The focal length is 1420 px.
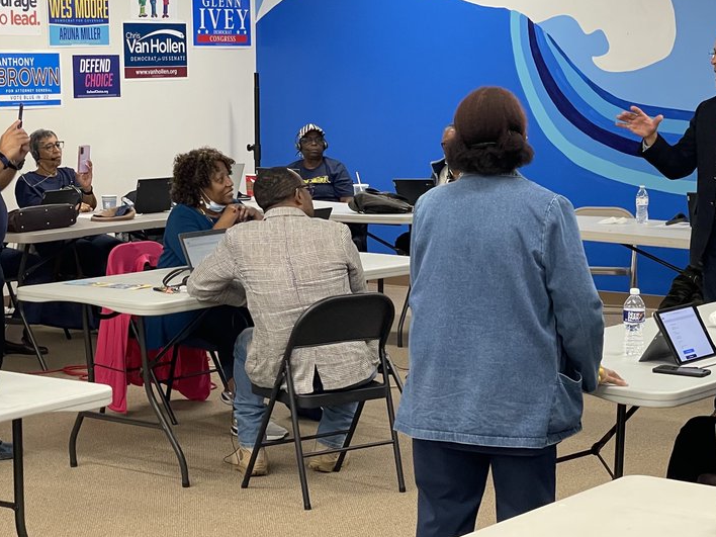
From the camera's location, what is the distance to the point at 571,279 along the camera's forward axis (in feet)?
11.3

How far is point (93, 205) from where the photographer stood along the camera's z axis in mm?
8963

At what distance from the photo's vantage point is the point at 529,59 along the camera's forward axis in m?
10.0

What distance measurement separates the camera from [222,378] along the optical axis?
6805 millimetres

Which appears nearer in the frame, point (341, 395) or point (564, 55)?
point (341, 395)

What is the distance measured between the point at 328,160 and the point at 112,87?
5.45 ft

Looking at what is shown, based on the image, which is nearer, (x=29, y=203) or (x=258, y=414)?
(x=258, y=414)

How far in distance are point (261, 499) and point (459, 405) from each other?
2027 millimetres

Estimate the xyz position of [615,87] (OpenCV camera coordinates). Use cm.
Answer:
(176, -124, 970)

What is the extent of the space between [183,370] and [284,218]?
183 centimetres

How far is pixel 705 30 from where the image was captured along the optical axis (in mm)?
9283

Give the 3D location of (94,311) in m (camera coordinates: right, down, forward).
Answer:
(-1.29, 0.21, 7.05)

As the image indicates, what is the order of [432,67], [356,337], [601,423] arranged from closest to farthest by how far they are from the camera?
[356,337] < [601,423] < [432,67]

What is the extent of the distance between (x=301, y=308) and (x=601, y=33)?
5056 millimetres

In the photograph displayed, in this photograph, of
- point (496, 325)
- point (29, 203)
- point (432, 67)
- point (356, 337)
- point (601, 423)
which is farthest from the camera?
point (432, 67)

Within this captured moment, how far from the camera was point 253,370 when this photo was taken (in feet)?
17.9

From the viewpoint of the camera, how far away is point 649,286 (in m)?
9.77

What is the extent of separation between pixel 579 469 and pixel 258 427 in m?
1.32

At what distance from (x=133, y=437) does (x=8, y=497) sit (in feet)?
3.58

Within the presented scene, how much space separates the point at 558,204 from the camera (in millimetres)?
3436

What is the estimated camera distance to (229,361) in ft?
21.5

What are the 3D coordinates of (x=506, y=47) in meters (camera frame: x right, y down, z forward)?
(1.05, -1.57, 10.11)

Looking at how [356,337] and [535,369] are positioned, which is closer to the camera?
[535,369]
